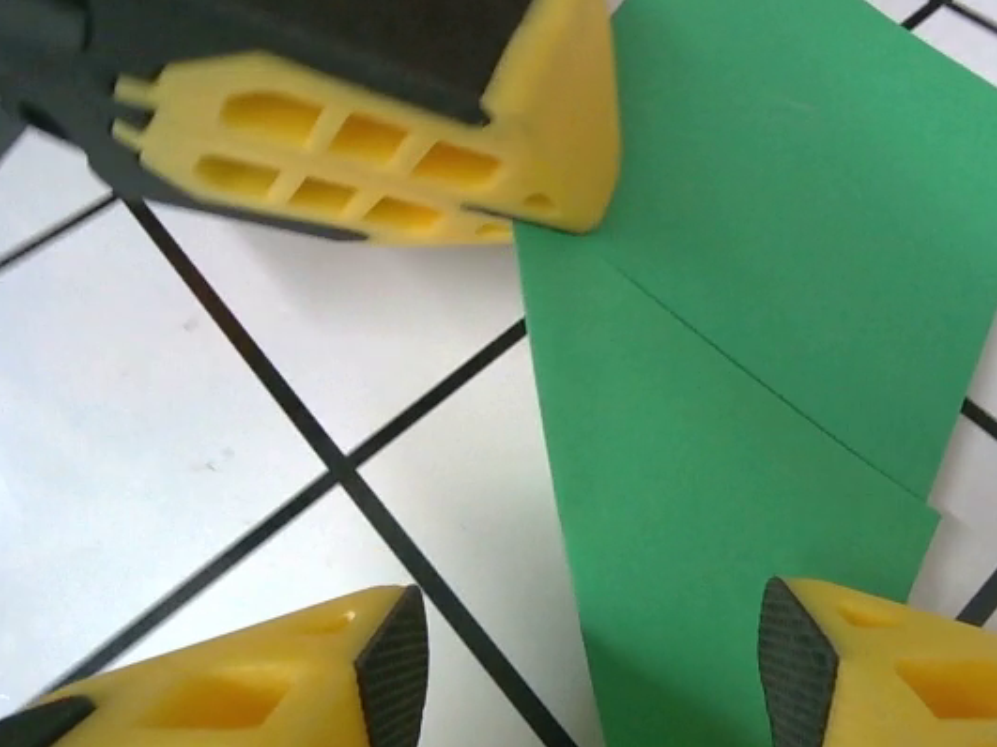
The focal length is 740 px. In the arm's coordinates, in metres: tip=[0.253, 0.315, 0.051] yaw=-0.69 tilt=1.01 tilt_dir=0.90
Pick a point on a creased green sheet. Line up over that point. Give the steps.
Creased green sheet: at (757, 342)
Spot straight below the gripper: (601, 659)
Error right in the picture ≈ 0.031 m
Error up in the picture ≈ 0.055 m
Picture right, in the arm's axes = (cos(yaw), sin(yaw)) = (cos(-0.69), sin(-0.69)) = (0.771, -0.637)
Picture up, in the arm's axes = (-sin(yaw), cos(yaw)) = (0.637, 0.771)
Move = error right × picture right + error up × picture up = 0.031 × (0.771, -0.637) + 0.055 × (0.637, 0.771) = (0.059, 0.023) m
Goal = tip + move = (0.253, 0.315) + (0.059, 0.023) = (0.312, 0.338) m
Distance to move = √(0.059² + 0.023²) = 0.063 m
Already lined up (within 0.02 m)? 0.063 ≥ 0.02, so no
